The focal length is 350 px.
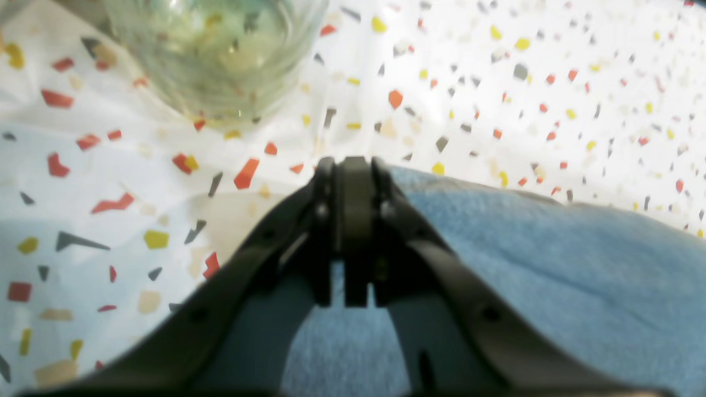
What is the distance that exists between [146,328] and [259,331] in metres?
0.148

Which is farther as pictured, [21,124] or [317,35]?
[317,35]

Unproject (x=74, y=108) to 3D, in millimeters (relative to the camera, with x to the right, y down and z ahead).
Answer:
(-151, -49, 186)

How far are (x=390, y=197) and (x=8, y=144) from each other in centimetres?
20.5

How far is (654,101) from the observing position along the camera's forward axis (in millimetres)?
334

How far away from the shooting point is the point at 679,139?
0.343 meters

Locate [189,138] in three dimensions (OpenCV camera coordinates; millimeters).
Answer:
(-95, -35, 201)

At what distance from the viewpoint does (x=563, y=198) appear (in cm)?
29.1

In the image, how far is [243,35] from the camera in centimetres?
20.8

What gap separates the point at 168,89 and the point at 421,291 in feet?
0.621

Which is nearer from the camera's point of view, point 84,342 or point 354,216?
point 354,216

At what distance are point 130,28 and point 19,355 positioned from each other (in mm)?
179

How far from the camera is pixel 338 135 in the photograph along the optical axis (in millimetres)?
230

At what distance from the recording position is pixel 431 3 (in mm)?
260

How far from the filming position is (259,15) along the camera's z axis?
0.211m

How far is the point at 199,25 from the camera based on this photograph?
0.200 metres
